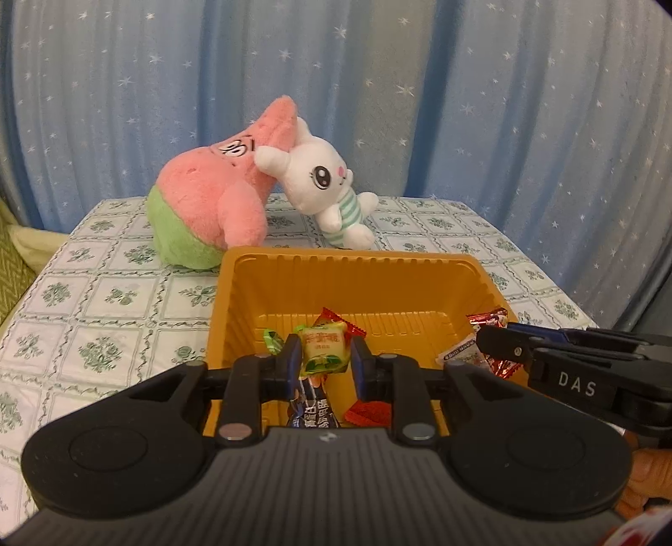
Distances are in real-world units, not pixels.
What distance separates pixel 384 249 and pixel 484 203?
463 millimetres

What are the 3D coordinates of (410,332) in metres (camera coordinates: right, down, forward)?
(0.087, 0.070, 0.316)

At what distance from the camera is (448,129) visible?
0.62 m

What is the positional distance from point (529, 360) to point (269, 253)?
0.751 ft

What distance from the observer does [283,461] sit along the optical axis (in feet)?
0.17

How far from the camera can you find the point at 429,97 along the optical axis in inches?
23.43

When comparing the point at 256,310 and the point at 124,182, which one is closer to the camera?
the point at 256,310

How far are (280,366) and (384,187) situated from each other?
571 millimetres

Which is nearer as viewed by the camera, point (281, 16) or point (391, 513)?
point (391, 513)

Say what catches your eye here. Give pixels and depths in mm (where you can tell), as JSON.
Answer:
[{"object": "green-and-yellow candy", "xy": [325, 350], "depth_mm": 140}, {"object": "white rabbit plush", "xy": [328, 189], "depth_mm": 372}, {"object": "clear packet", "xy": [462, 357]}, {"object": "pink star plush", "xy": [214, 209], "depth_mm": 304}, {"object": "orange tray", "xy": [348, 254], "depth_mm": 301}, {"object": "dark blue packet", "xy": [313, 410], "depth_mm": 210}]

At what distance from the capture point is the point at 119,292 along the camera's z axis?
0.30 meters

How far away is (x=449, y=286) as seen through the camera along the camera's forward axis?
0.33 meters

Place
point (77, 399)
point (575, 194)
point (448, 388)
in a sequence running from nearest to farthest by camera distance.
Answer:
1. point (448, 388)
2. point (77, 399)
3. point (575, 194)

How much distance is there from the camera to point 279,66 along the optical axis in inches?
21.35

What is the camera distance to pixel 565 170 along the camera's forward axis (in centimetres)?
62.2

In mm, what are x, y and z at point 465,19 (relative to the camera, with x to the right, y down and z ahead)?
(292, -525, 463)

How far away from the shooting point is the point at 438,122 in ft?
2.05

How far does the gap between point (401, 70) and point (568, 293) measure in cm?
102.2
